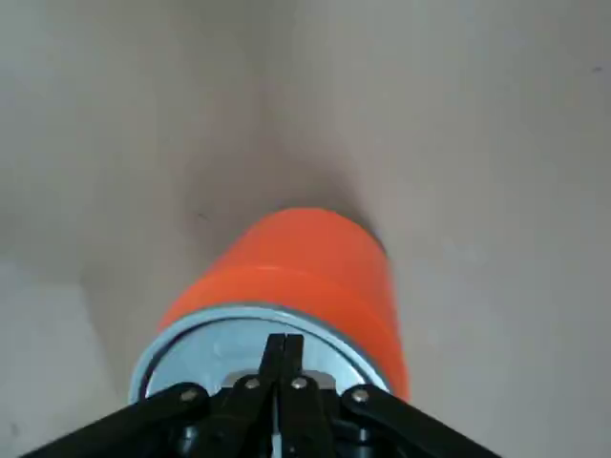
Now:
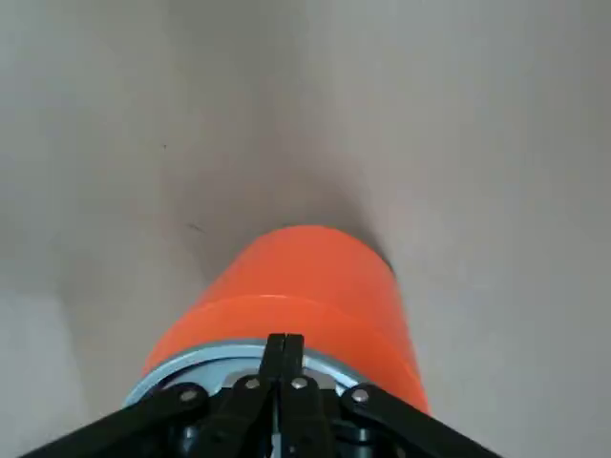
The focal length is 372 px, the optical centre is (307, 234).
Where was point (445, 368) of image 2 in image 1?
[440, 342]
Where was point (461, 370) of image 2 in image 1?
[456, 343]
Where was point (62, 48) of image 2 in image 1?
[74, 57]
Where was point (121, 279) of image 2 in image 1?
[137, 268]
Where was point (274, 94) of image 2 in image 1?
[268, 90]
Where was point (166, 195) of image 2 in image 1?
[174, 188]
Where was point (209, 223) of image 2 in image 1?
[214, 213]
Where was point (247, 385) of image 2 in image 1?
on the gripper
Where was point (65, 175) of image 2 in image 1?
[82, 174]
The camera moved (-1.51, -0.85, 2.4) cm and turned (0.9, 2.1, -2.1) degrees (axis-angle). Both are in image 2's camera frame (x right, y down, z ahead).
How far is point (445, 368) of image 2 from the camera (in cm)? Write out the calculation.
Match in image 1: (440, 342)
Lens distortion: small
Corrected for the turn = (440, 342) rotated by (-0.9, -2.1, 2.1) degrees = (421, 352)
Shift in x = 421 − 445 = -24 px
Pixels from centre = 421 − 307 = 114 px
Depth = (focal length × move right − pixels from centre × move ahead) / shift = (372 × (-1.51) − 114 × 2.4) / (-24) = (-561.72 − 273.6) / (-24) = -835.32 / (-24) = 34.8 cm
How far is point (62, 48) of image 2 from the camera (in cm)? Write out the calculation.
Match in image 1: (74, 57)
Lens distortion: small
Corrected for the turn = (74, 57) rotated by (-0.9, -2.1, 2.1) degrees = (63, 51)
Shift in y = 51 − 48 = 3 px, too small to triangulate
Depth ≈ 32.1 cm
